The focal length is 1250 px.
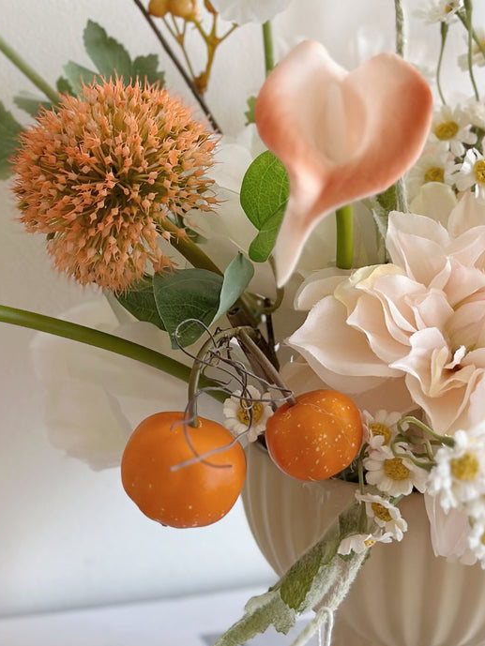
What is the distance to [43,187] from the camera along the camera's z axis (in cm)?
54

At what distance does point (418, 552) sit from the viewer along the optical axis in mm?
597

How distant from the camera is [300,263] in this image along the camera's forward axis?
23.6 inches

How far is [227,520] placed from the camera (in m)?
0.89

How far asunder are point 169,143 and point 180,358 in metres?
0.14

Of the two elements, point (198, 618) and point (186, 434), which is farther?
point (198, 618)

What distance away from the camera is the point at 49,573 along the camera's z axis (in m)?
0.85

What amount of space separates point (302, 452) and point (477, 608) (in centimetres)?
16

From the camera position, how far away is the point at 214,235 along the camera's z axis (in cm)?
60

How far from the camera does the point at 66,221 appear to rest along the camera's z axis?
53 centimetres

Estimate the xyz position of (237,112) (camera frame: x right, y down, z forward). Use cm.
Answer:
(0, -14, 83)

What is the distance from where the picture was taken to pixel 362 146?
1.47 feet

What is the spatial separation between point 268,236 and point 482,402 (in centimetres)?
12

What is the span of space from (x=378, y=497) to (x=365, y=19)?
41 cm

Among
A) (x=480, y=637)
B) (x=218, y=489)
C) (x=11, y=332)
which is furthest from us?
(x=11, y=332)

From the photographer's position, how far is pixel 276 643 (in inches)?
32.7

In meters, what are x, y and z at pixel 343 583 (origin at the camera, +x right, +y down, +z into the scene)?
(0.04, 0.11, 0.53)

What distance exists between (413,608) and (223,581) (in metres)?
0.31

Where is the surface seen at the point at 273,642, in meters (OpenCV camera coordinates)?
(0.02, 0.21, 0.83)

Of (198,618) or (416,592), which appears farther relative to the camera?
(198,618)

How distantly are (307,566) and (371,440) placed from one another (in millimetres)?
60

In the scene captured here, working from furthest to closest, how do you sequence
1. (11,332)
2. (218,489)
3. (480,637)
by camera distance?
(11,332) > (480,637) > (218,489)
